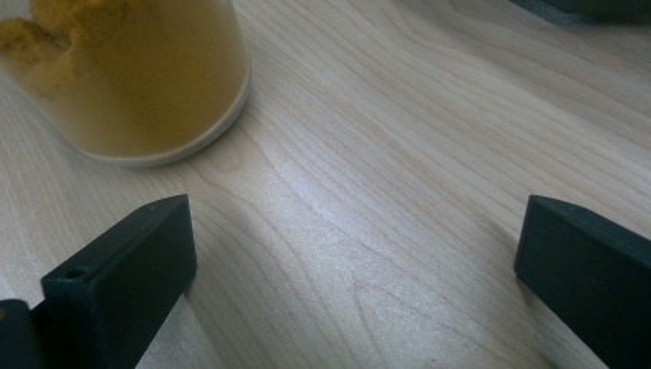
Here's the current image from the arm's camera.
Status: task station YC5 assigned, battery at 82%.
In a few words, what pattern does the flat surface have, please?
Pale, wavy wood grain
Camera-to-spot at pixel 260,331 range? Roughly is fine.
8 centimeters
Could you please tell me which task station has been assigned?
The assigned task station is YC5.
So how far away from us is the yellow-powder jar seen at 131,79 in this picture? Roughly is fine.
7 centimeters
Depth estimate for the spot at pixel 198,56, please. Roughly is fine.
8 centimeters
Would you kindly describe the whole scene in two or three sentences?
A clear container partly filled with yellowish-brown powder sits at the top left on a light wood-grain surface. Two dark gripper jaws reach in from the lower left and lower right, with an empty stretch of the surface between them. Part of another dark object shows in the top right corner.
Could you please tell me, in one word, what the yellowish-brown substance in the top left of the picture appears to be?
Powder
